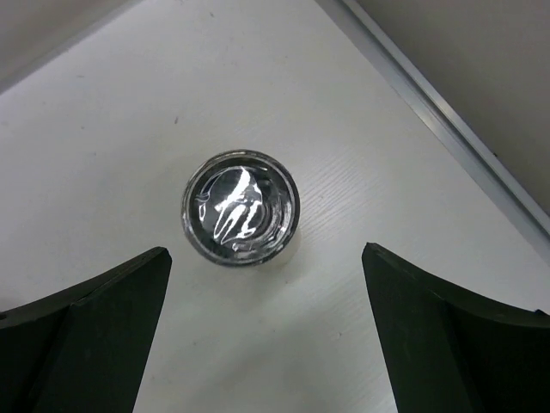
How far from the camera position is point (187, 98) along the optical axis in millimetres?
332

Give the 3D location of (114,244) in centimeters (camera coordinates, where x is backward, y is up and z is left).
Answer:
(-30.9, -3.2, 14.9)

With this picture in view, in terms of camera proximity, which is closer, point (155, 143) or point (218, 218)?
point (218, 218)

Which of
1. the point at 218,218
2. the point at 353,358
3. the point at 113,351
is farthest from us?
the point at 353,358

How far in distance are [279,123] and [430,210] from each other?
0.158 metres

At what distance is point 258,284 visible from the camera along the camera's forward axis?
29.6 centimetres

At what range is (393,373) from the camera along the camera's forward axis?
0.113 metres

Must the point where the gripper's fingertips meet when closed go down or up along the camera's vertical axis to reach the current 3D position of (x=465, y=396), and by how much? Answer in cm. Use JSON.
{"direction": "down", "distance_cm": 2.0}

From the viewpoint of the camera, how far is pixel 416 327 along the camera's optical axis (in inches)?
3.63

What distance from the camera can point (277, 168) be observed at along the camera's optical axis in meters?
0.176

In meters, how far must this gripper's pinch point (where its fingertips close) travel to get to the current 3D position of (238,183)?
0.044

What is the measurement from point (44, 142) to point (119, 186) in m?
0.094

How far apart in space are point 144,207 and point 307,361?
0.199 meters

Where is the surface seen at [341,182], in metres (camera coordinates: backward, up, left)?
(-0.308, 0.024, -0.059)

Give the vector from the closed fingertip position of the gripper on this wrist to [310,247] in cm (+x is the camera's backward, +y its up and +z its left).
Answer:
(-15.0, -1.4, -3.5)

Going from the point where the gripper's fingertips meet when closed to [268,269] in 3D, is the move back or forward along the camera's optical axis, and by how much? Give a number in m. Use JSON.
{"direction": "forward", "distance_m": 0.148}

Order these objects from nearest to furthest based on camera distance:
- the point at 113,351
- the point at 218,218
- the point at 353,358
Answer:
the point at 113,351, the point at 218,218, the point at 353,358

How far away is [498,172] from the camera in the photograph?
0.304 metres

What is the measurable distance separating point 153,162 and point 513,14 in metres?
0.311

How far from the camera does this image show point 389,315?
11.5cm

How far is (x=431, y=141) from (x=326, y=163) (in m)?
0.100

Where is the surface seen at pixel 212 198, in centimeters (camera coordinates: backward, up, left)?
(-17.5, 0.6, 3.3)

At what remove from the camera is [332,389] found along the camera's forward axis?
0.909 ft

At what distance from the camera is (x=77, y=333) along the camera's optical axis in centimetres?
8.1

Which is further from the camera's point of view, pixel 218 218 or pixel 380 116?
pixel 380 116

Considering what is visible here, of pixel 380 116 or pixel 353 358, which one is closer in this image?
pixel 353 358

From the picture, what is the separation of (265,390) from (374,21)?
1.191 feet
